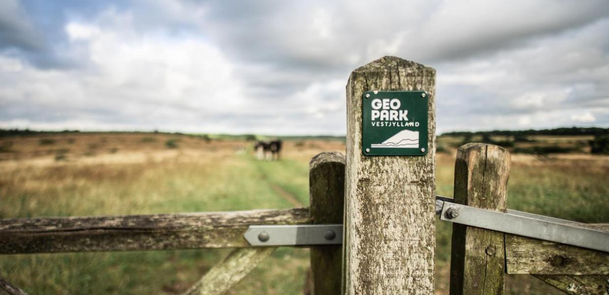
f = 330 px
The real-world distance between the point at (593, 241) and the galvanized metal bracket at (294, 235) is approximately 45 centimetres.
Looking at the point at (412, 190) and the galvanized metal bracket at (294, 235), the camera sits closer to the point at (412, 190).
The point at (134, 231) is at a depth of 59 centimetres.
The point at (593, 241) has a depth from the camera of 50 centimetres.
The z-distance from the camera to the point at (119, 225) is 59 centimetres.
